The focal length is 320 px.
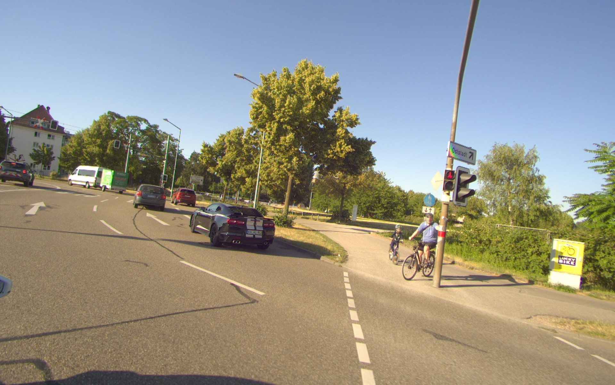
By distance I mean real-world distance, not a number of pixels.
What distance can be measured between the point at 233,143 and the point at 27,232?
2066 centimetres

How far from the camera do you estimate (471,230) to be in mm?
20122

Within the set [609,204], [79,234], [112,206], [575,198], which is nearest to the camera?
[79,234]

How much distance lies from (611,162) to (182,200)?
28.4 meters

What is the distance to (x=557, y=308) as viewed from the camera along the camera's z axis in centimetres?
758

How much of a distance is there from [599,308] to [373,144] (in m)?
12.8

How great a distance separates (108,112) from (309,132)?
56.7 meters

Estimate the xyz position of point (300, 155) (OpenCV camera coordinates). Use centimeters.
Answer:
(-50, -262, 1868)

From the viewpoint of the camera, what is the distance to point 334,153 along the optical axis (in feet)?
57.4

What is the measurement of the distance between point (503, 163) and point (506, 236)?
76.5 feet

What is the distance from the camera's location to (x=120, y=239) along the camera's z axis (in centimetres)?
867

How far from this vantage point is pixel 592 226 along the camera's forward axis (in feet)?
42.6

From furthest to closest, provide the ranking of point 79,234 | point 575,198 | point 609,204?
point 575,198 → point 609,204 → point 79,234

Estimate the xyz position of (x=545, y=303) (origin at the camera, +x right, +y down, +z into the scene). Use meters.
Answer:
(5.96, 2.47, 7.99)

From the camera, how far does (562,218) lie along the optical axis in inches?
1355

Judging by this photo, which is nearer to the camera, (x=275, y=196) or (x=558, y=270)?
(x=558, y=270)

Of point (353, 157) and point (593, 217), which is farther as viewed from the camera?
point (353, 157)

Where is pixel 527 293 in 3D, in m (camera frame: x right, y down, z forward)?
(6.26, 2.53, 9.05)

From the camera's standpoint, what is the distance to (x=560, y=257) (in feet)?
33.0

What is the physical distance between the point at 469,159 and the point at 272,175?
14529 mm

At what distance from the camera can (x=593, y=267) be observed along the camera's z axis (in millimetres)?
12382

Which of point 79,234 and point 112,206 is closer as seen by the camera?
point 79,234

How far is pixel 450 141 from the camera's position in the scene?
780cm
